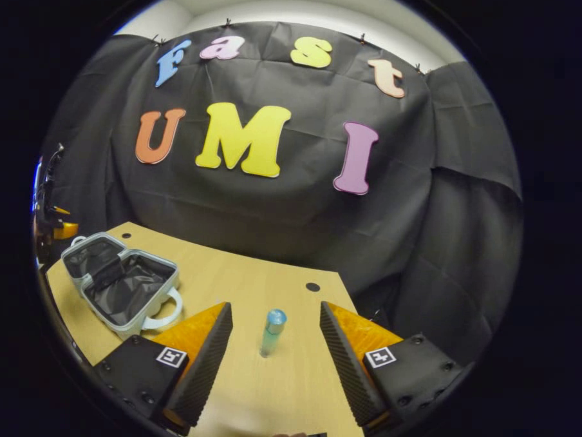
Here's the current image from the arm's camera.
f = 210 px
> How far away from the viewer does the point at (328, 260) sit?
Close to 34.5 inches.
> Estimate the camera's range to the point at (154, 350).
I'd say 2.4 inches.
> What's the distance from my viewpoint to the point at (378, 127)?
Maybe 28.8 inches.
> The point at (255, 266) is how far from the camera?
The camera is 31.0 inches from the point at (255, 266).
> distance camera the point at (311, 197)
31.9 inches.
